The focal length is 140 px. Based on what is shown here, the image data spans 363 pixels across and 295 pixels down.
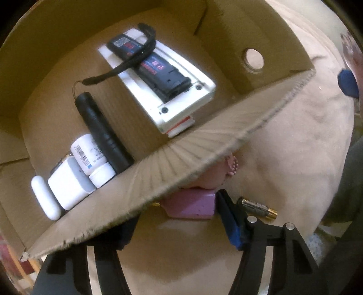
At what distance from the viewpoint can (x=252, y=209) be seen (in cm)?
10.3

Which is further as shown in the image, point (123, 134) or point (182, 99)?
point (123, 134)

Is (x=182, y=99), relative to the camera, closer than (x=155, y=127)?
Yes

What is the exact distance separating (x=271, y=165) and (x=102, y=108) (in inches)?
6.49

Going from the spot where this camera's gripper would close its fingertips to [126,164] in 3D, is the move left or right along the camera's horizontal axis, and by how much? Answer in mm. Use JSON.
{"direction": "left", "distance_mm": 42}

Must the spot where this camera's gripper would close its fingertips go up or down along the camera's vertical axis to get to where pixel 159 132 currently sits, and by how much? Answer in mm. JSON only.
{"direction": "up", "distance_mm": 53}

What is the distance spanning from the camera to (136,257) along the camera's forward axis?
0.328 feet

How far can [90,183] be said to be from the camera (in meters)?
0.100

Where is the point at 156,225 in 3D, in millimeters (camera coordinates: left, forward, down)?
(20, 105, 59)

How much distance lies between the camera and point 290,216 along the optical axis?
99 millimetres

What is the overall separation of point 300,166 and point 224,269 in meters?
0.128

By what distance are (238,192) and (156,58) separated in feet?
0.380

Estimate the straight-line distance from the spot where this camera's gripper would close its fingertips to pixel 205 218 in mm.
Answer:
38

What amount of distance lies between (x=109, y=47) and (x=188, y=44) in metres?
0.081

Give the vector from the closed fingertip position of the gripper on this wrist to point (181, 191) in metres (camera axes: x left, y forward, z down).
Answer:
(-0.001, -0.028, -0.007)

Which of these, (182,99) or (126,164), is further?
(126,164)

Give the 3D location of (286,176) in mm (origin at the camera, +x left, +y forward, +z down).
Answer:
(-103, 106, 22)

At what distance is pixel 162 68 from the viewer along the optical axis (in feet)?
0.223

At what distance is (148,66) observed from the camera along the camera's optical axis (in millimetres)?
69

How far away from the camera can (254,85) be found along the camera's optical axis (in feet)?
0.348

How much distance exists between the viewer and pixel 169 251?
0.101m

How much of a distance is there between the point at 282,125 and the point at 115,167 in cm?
16.2

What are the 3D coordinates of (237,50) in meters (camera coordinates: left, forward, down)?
(-0.054, 0.098, -0.099)

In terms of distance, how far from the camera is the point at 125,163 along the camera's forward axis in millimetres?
103

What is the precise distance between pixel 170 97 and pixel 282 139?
0.115 m
